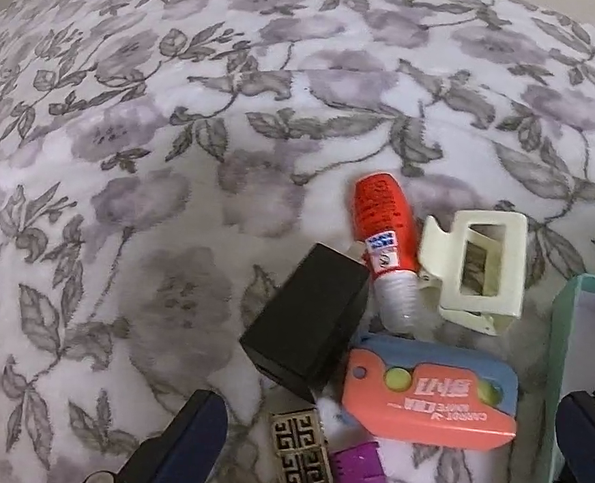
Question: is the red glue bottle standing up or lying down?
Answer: lying down

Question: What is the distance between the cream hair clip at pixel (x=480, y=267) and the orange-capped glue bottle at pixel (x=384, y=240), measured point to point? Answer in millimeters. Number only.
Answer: 44

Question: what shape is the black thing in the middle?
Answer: It's a rectangular block with flat sides.

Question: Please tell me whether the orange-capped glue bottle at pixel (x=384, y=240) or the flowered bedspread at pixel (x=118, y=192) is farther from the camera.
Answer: flowered bedspread

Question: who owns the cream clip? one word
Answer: Unknown

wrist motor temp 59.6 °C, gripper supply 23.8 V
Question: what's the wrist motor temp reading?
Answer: 59.6 °C

